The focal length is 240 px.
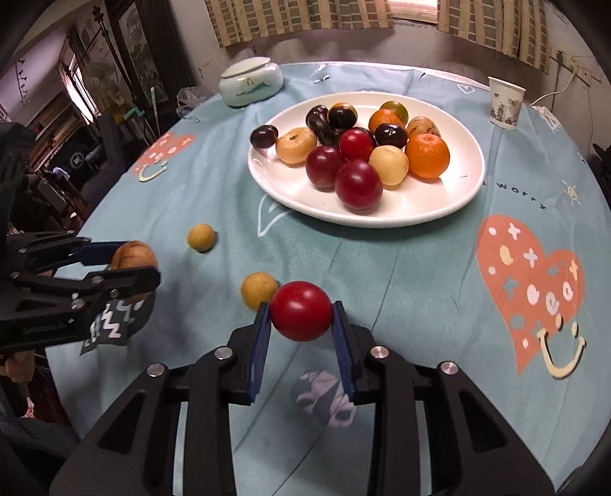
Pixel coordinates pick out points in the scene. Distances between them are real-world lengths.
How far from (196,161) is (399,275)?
309 mm

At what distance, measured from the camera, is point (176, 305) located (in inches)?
7.27

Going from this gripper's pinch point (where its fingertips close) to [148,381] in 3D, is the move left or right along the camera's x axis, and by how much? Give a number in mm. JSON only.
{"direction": "left", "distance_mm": 50}

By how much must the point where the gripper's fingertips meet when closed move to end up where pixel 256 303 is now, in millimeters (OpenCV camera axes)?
(-33, 1, 28)

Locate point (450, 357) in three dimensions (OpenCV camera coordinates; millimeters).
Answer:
(99, 72, 122)

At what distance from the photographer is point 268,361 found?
0.148 m

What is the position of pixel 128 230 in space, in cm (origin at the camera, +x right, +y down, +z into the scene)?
(-24.0, -2.6, 25.8)

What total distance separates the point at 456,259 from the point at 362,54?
3.449 ft

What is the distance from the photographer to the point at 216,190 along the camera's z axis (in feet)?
0.837

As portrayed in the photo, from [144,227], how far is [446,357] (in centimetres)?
34.1

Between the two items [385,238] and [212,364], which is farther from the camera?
[385,238]

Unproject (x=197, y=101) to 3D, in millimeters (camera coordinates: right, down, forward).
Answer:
(-511, -721, 893)

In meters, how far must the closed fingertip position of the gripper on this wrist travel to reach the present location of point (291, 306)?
0.025

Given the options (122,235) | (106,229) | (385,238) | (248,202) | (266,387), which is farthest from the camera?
(106,229)

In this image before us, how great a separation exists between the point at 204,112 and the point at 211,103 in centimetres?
4.7

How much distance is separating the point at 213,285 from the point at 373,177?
0.156 m

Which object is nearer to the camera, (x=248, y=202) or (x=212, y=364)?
(x=212, y=364)

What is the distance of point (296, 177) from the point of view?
231mm

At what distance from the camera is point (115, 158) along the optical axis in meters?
1.369

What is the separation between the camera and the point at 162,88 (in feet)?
3.476

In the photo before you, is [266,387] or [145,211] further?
[145,211]

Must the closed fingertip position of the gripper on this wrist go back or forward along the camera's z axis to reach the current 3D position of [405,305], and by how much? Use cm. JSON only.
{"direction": "forward", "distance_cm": 1.9}

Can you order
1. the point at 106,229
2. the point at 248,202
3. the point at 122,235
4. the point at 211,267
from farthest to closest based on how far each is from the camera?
the point at 106,229
the point at 122,235
the point at 248,202
the point at 211,267

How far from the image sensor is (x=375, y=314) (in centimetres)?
15.0

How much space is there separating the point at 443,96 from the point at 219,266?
0.454 metres

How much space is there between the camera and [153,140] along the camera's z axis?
1515 mm

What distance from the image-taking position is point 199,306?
180 millimetres
